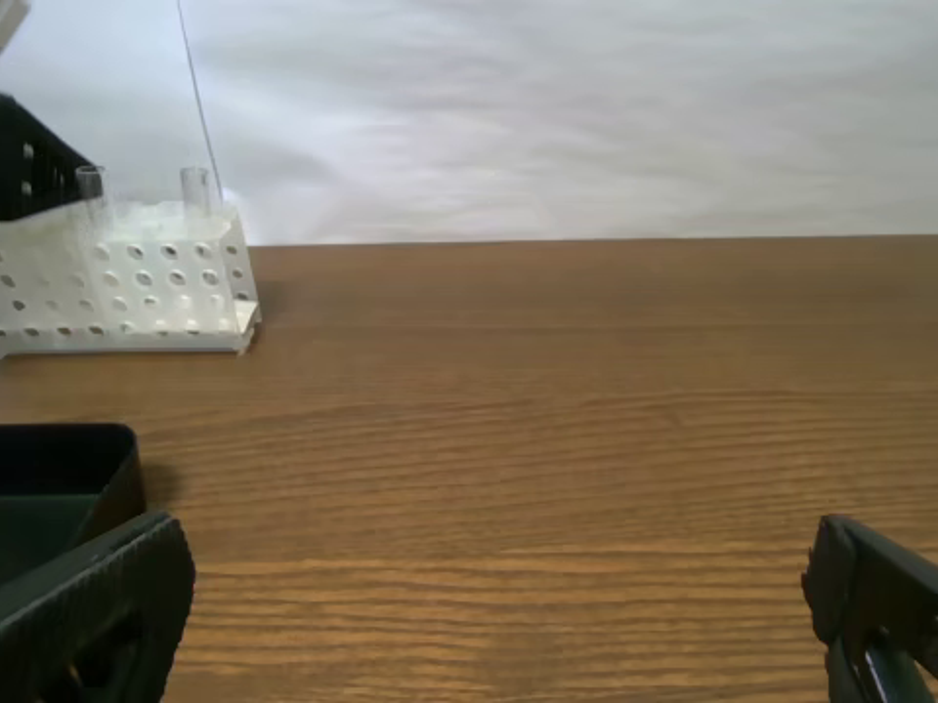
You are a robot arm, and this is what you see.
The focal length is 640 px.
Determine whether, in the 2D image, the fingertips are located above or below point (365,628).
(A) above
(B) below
(A)
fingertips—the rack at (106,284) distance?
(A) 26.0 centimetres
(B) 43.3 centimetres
(B)
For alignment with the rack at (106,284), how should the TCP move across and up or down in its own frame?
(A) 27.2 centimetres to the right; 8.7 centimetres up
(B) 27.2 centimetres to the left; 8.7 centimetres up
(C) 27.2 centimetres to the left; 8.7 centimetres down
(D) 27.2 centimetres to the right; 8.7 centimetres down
(C)
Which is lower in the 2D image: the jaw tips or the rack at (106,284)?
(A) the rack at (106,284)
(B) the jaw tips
(B)
